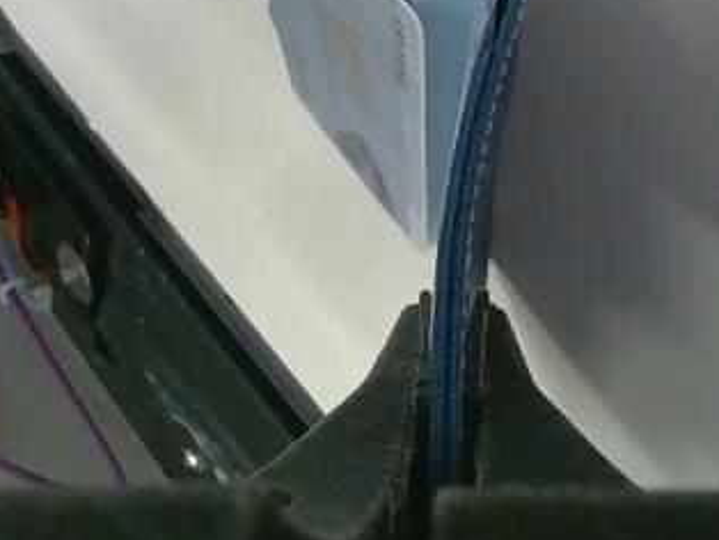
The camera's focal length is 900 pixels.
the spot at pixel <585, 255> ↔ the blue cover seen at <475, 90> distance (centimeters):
8
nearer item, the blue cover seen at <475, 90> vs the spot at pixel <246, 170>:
blue cover seen at <475, 90>
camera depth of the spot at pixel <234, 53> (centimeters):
27
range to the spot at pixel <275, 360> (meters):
0.33
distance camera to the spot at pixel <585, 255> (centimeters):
18
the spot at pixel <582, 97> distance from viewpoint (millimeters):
168
